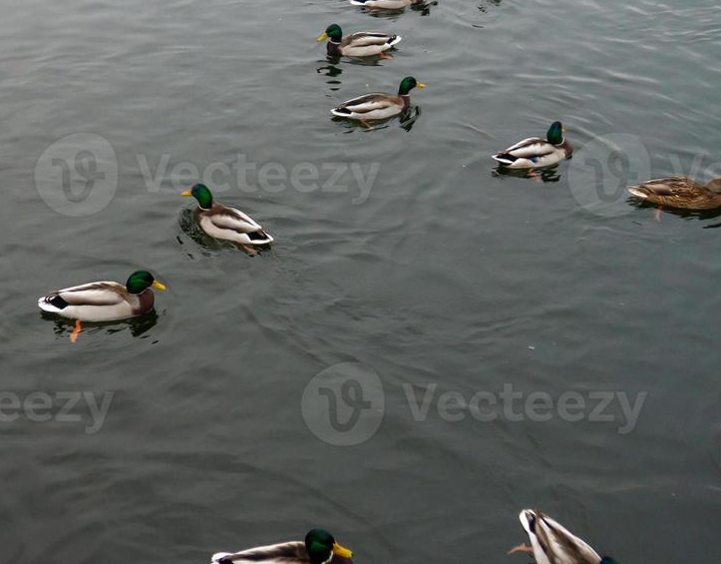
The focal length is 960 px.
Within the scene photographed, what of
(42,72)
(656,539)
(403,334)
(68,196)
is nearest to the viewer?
(656,539)

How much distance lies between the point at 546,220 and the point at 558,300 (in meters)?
1.79

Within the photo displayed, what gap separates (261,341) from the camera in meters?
11.9

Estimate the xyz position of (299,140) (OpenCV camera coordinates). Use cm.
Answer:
(-100, -231, 1554)

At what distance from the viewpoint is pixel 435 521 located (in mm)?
9938

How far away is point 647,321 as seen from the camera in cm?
1235

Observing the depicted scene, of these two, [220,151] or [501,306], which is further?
[220,151]

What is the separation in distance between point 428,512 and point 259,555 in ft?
6.02

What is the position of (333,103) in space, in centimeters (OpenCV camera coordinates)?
(-47, -311, 1656)

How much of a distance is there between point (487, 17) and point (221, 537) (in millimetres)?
13024

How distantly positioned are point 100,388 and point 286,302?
8.50 feet

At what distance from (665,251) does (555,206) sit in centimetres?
169

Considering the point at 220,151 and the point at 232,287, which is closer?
the point at 232,287

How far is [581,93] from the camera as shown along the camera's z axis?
662 inches

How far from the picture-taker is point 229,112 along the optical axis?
16201 mm

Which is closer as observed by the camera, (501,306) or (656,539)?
(656,539)

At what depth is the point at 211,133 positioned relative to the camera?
15666mm

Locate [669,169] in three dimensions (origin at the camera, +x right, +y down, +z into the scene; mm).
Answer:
(4726, -1736, 14976)

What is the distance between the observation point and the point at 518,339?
12.0 metres

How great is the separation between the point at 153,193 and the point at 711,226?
26.7 ft

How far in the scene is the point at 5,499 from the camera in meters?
9.97

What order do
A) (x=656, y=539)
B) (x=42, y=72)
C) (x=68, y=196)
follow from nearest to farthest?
1. (x=656, y=539)
2. (x=68, y=196)
3. (x=42, y=72)

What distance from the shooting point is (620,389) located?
11.4 meters
